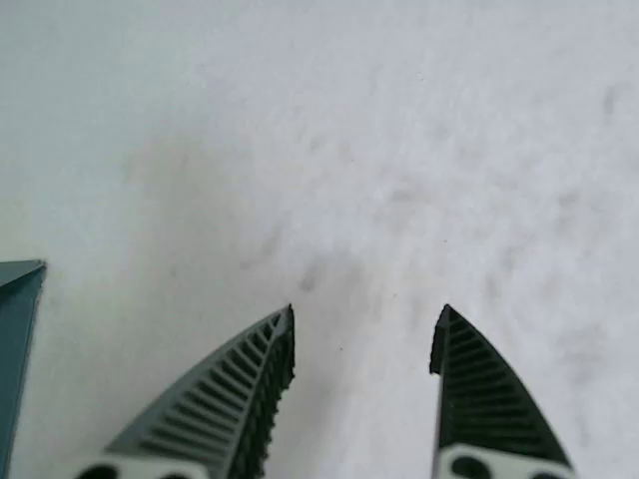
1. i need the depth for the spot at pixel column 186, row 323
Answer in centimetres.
Around 16.3 cm
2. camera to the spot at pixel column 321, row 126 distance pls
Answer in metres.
Around 0.174 m
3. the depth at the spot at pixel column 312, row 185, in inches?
Around 6.7 in
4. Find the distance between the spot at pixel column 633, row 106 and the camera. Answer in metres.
Around 0.156 m
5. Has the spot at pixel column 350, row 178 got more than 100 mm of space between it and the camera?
Yes
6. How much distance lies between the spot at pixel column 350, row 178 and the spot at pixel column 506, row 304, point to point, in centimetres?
Around 6.8 cm
